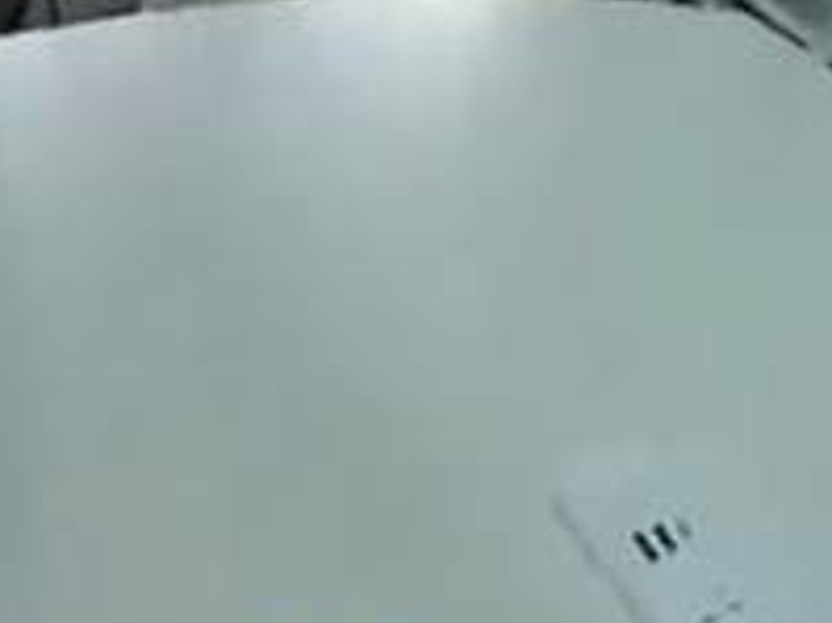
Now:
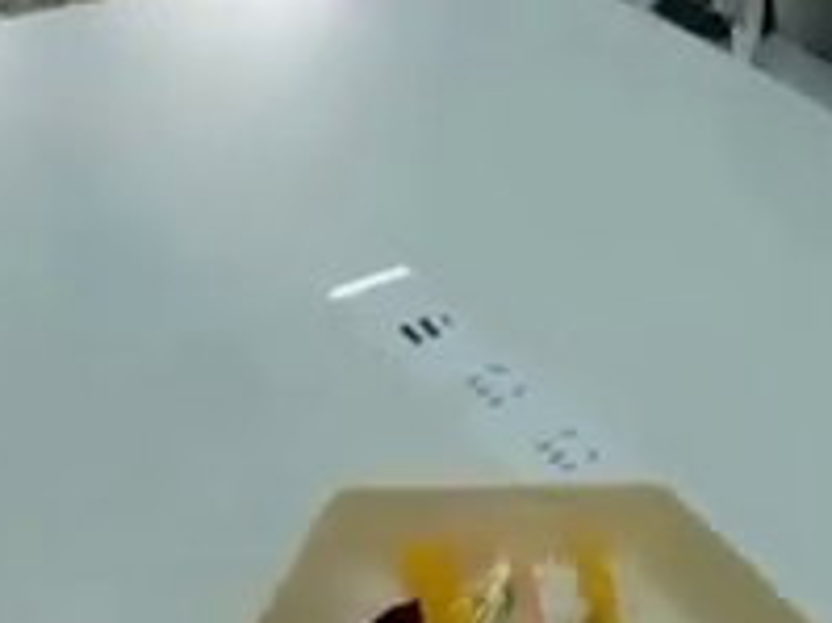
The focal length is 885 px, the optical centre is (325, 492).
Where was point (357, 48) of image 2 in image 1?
[576, 110]
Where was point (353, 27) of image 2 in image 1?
[569, 79]
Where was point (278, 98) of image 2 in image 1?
[491, 169]
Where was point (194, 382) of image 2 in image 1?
[392, 587]
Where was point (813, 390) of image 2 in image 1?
out of view
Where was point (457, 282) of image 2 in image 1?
[695, 468]
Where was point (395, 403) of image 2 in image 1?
out of view
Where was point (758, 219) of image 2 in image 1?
out of view
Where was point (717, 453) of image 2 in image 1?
out of view
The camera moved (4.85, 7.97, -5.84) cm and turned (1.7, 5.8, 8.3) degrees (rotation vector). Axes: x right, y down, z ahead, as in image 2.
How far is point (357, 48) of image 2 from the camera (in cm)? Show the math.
In image 1: (576, 110)
Lens distortion: too large to triangulate
Depth by eye ≈ 59.3 cm
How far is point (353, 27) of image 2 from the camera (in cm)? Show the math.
In image 1: (569, 79)
Lens distortion: too large to triangulate
Depth by eye ≈ 62.7 cm
